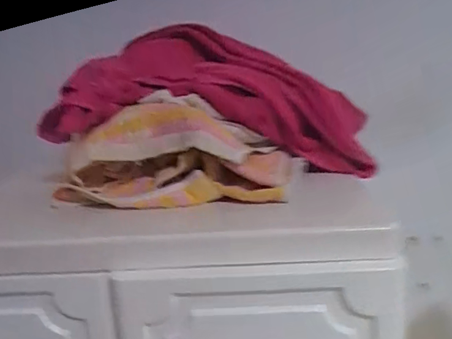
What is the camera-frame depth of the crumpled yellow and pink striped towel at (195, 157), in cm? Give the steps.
Edge pixels: (65, 172), (305, 162)
Physical span parallel to the image plane ≈ 26.7 cm
Span in the image = √((305 − 65)² + (172 − 162)²) = 240 px
Focal length ≈ 440 px
Distance from the camera = focal length × physical span ÷ span in the image = 440 × 26.7 ÷ 240 = 49.0 cm
